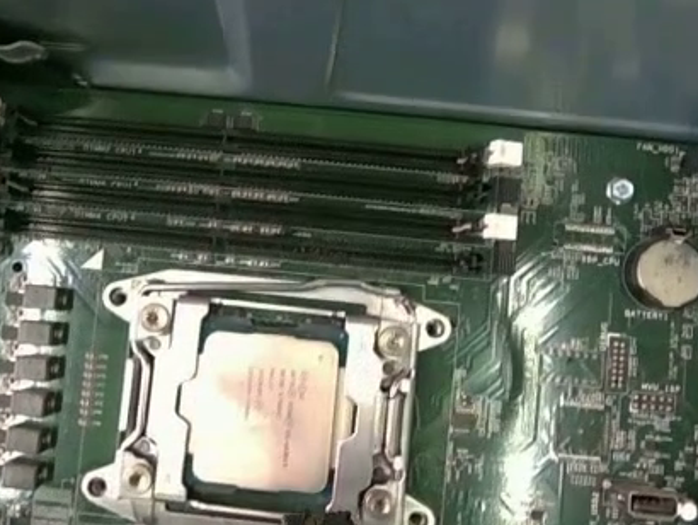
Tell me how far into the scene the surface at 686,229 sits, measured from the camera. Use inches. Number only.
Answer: 8.2
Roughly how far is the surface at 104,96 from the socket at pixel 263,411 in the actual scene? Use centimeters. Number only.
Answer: 10.6
